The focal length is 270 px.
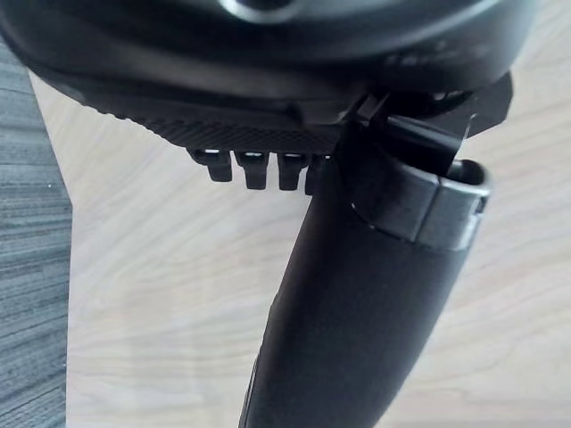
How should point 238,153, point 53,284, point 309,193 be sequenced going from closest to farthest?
point 238,153 → point 309,193 → point 53,284

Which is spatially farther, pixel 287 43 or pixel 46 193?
pixel 46 193

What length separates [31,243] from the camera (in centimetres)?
52.6

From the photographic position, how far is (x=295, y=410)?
0.062 meters

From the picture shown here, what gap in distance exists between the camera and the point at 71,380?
51.6cm

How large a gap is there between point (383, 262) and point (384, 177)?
0.046 feet

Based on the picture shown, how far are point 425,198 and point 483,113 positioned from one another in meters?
0.031

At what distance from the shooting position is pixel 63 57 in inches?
1.58

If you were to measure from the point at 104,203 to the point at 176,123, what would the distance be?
523mm

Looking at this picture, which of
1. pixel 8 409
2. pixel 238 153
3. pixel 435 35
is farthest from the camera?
pixel 8 409

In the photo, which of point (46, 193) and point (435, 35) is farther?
point (46, 193)

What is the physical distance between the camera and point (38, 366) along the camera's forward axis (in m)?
0.475

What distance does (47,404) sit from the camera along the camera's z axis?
1.530ft

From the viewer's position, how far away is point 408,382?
0.234 metres

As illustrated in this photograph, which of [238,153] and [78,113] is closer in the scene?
[238,153]

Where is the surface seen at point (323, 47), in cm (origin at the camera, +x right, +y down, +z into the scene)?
(0.4, -2.5, 3.8)

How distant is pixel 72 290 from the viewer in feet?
1.751

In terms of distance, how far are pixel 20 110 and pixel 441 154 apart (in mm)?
852

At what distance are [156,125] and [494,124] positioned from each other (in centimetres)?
8.3

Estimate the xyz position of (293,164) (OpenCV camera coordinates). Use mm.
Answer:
(-1, -27, 114)

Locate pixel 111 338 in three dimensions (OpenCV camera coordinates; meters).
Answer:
(-0.323, 0.194, 0.468)

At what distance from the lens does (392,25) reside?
0.035 metres

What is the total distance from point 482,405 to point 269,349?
0.770 feet
